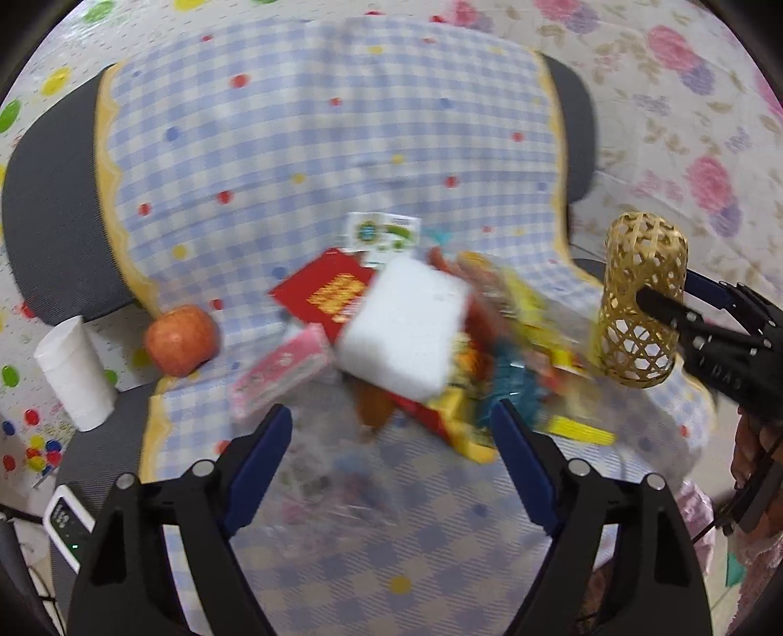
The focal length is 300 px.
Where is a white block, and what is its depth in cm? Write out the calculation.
Pixel: (398, 343)
Edge pixels: (361, 307), (452, 347)
Apparent size = sqrt((452 - 361)^2 + (347 - 307)^2) = 99 px
Physical size: about 6.4 cm
Distance from the camera = focal length * physical size / apparent size = 300 * 6.4 / 99 = 19.4 cm
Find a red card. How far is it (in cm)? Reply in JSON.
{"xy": [324, 292], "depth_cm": 23.2}
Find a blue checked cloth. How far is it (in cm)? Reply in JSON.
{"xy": [245, 142], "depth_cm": 20.5}
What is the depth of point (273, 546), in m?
0.143
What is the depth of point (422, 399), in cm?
18.8
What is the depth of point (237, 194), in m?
0.226
